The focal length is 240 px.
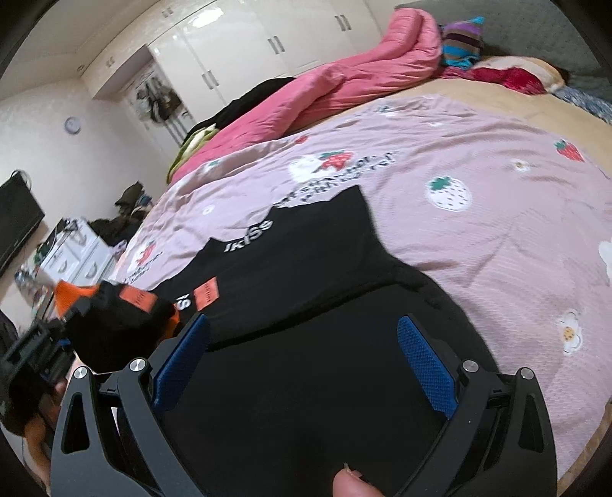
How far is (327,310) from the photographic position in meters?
0.22

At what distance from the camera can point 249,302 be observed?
0.879 ft

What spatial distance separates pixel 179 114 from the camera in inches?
95.24

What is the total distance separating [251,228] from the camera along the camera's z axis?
375 mm

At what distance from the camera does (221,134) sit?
0.89 m

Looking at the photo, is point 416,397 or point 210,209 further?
point 210,209

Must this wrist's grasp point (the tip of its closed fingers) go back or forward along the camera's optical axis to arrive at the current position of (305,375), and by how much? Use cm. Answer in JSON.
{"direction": "forward", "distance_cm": 4.9}

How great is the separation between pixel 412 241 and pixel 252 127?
29.11 inches

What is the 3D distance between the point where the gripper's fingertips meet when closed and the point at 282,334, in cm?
10.7

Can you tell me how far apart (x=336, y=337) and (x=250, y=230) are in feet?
0.78

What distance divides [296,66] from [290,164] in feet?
7.41

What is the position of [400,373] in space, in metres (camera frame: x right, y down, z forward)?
(0.068, 0.088, 0.141)

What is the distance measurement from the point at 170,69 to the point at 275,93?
210.3 cm

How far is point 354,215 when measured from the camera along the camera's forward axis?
29.1 centimetres

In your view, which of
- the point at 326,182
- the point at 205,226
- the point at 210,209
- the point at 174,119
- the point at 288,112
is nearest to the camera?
the point at 326,182

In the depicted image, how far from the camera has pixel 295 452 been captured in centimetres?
12.9

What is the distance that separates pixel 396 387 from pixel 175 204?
0.77 metres

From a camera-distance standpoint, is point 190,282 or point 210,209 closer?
point 190,282

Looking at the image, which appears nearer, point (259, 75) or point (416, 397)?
point (416, 397)

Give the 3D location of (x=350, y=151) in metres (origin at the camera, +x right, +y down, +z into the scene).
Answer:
(0.098, -0.211, 0.463)

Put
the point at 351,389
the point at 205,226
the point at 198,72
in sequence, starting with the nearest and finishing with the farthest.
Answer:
1. the point at 351,389
2. the point at 205,226
3. the point at 198,72

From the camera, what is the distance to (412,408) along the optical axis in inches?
4.66

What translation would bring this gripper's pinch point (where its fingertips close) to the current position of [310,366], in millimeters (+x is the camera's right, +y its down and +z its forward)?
(4, 62, 54)

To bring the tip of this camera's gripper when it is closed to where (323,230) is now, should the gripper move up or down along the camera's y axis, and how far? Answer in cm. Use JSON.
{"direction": "up", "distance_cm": 6.3}

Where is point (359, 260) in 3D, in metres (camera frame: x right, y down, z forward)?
(0.058, 0.011, 0.242)

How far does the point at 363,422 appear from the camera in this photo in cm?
12.8

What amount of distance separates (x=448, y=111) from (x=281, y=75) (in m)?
2.28
